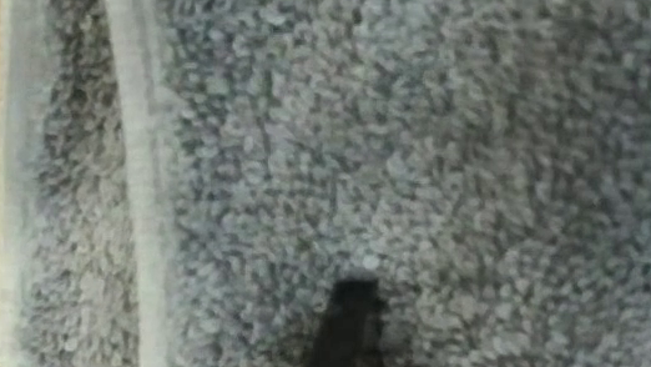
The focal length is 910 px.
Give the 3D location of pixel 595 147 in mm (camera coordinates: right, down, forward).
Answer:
(45, -6, 148)

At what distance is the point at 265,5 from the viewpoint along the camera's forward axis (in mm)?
151

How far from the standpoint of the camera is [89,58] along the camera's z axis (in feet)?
0.533

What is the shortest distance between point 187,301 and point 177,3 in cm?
5.1

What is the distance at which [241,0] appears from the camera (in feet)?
0.496

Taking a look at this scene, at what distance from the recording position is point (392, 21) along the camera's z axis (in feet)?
0.487

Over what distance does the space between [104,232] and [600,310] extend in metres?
0.089

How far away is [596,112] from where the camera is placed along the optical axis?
14.7 cm

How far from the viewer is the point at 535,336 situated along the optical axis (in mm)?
159

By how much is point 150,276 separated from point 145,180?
17mm

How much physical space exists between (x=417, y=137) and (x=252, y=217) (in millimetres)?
32

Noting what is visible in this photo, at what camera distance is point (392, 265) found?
0.159 metres

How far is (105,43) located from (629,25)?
0.086 metres

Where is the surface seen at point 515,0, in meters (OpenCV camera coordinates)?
(0.030, -0.029, 0.144)

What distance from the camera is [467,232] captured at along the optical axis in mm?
156

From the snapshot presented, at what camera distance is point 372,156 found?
15.5cm

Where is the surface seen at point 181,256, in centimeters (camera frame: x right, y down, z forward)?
(-2.4, 1.3, 16.4)

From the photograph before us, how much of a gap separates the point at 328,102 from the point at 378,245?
0.026m
